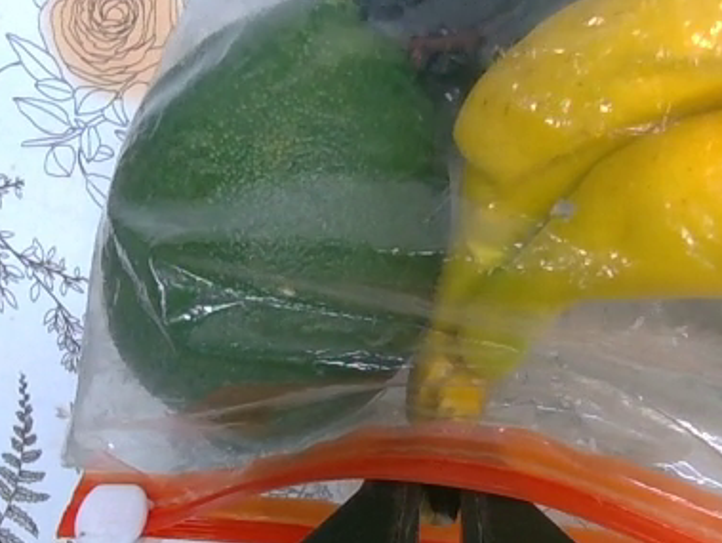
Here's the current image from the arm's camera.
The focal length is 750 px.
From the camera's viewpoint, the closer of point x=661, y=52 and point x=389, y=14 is point x=661, y=52.
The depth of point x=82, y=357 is 8 inches.
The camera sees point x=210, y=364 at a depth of 5 inches.
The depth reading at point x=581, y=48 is 4 inches.
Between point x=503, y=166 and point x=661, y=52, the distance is 1 inch.
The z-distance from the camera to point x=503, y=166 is 4 inches.
